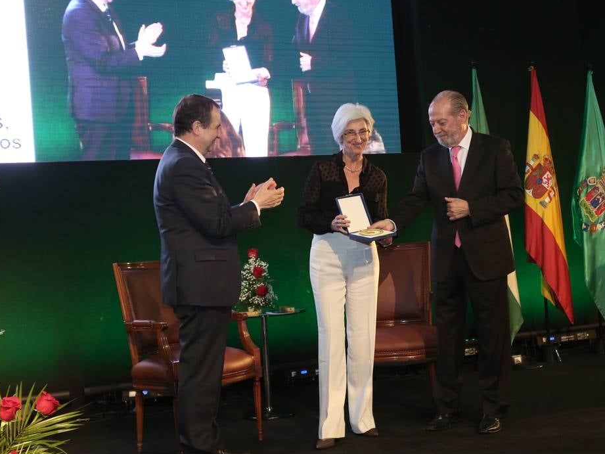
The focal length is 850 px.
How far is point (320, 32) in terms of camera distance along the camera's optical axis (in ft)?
21.2

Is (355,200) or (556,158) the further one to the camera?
(556,158)

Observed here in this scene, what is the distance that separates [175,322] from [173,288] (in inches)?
43.5

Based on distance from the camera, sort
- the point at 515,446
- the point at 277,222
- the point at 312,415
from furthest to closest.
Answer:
the point at 277,222 → the point at 312,415 → the point at 515,446

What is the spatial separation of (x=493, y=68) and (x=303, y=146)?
5.93 ft

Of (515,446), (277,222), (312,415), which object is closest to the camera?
(515,446)

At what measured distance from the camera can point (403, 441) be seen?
422 cm

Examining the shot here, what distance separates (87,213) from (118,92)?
2.83 feet

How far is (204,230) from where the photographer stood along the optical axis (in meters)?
3.64

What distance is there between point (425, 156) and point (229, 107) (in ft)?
6.96

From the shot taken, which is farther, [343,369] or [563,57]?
[563,57]

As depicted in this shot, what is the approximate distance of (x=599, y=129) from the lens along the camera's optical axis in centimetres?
678

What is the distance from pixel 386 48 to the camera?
6.71 m

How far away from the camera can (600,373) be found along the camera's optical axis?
5801mm

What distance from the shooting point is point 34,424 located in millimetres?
1605

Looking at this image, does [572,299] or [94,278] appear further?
[572,299]

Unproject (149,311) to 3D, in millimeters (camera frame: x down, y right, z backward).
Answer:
(460, -835, -4701)

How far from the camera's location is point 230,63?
617cm

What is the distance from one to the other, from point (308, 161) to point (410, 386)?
1.77 metres

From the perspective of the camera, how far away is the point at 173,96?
237 inches

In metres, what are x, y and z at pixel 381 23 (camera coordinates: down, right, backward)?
(-1.60, 0.63, -6.70)

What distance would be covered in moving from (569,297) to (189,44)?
11.2 ft

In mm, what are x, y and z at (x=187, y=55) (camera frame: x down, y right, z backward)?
(-1210, -809, -6067)
